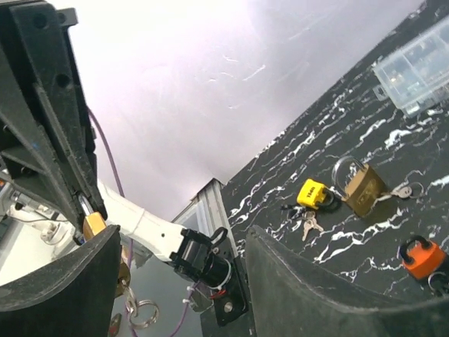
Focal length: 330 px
(1) Could you tell me the width of the brass padlock @ (364, 188)? Don't use digits.
Solution: six centimetres
(2) how far away is the brass padlock @ (364, 188) from the camera in this shot
Don't use digits.
Solution: fifty centimetres
